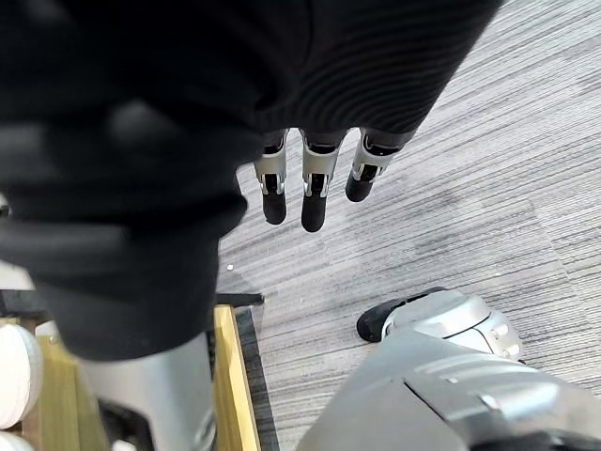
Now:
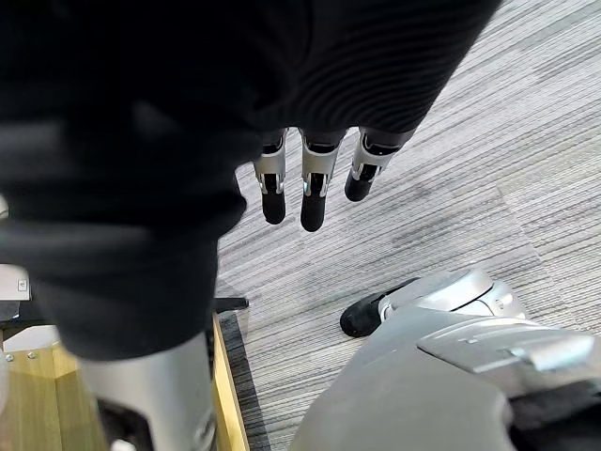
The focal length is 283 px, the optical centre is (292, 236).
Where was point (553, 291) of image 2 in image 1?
[578, 310]
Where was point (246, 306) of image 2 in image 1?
[261, 303]
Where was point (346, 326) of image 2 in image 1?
[362, 330]
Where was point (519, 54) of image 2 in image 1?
[564, 62]
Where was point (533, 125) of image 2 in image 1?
[572, 138]
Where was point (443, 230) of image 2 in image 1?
[470, 240]
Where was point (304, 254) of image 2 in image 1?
[323, 254]
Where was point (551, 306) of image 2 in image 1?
[575, 325]
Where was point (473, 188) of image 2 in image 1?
[504, 199]
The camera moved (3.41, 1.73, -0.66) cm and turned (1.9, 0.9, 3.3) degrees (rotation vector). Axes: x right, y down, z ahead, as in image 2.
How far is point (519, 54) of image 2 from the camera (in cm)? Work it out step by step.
Same point in image 1: (564, 62)
Lens distortion: too large to triangulate
Depth by eye ~ 50.9 cm
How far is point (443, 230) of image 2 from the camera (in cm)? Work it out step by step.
Same point in image 1: (470, 240)
Lens distortion: small
Without the rotation = (470, 240) rotated by (-1.9, -0.9, -3.3) degrees = (464, 239)
Shift in x = 464 - 443 = 21 px
Pixels from centre = 464 - 292 = 172 px
Depth = (focal length * move right - pixels from centre * move ahead) / shift = (283 * 3.41 - 172 * (-0.66)) / 21 = (965.03 - (-113.52)) / 21 = 1078.55 / 21 = 51.4 cm
